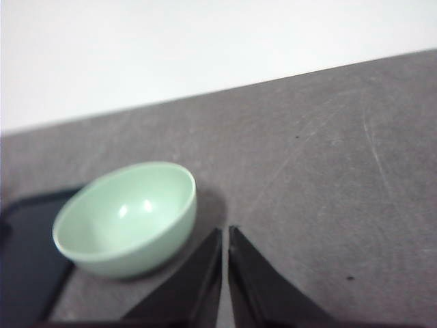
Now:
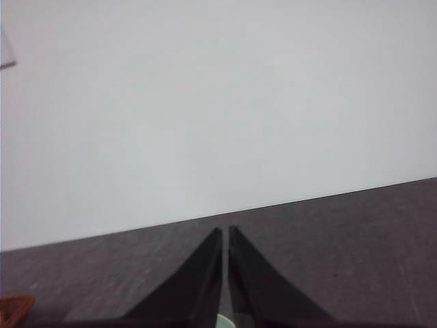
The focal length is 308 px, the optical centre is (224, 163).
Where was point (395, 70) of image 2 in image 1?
out of view
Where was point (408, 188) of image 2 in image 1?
[381, 63]
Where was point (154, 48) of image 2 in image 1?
out of view
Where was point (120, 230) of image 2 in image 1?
[74, 117]
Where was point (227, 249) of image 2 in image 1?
on the gripper
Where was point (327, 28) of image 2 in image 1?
out of view
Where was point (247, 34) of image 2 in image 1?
out of view
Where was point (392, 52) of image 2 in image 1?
out of view
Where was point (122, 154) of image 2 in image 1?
[63, 24]
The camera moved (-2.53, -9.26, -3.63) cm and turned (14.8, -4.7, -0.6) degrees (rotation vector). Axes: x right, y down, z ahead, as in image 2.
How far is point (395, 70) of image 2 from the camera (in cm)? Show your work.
Same point in image 1: out of view, so can't triangulate
Estimated depth: about 65.0 cm
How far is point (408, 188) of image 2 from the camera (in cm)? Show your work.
Same point in image 1: (381, 63)
Lens distortion: small
Corrected for the turn = (381, 63) rotated by (-14.8, 4.7, 0.6) degrees = (406, 145)
Parallax in y = 145 - 188 = -43 px
Pixels from centre = 145 - 163 = -18 px
Depth = (focal length * move down - pixels from centre * move ahead) / parallax = (308 * (-9.26) - (-18) * (-3.63)) / (-43) = (-2852.08 - 65.34) / (-43) = -2917.42 / (-43) = 67.8 cm
